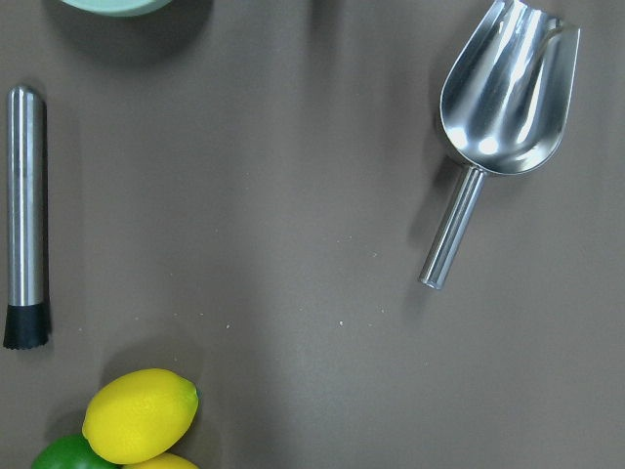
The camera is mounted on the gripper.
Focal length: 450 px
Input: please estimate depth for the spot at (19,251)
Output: around 35.6 cm
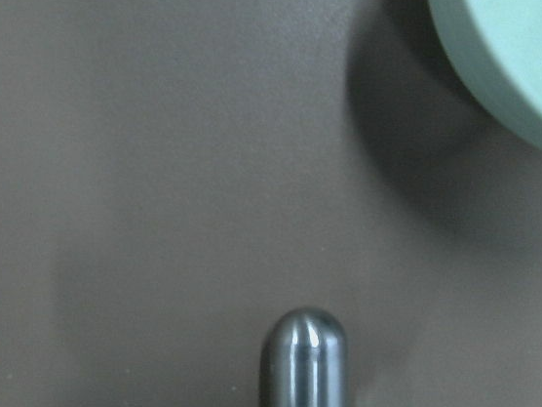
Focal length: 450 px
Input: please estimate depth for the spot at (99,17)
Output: around 15.3 cm
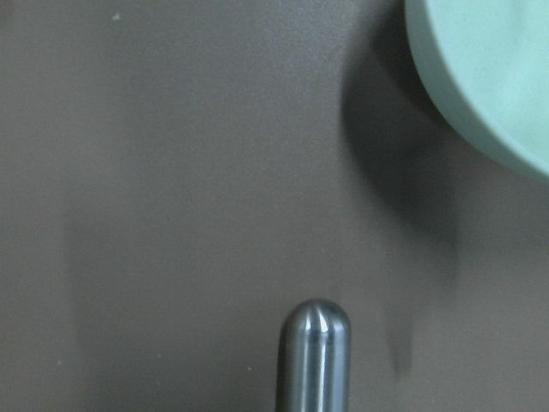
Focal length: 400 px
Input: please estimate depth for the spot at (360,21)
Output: around 16.2 cm
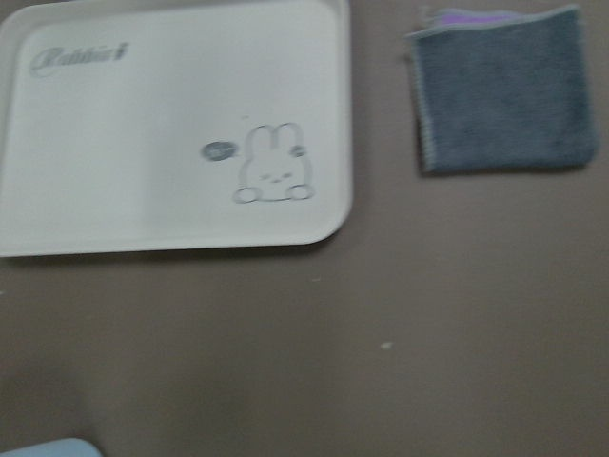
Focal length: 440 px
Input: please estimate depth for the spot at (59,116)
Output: around 36.8 cm
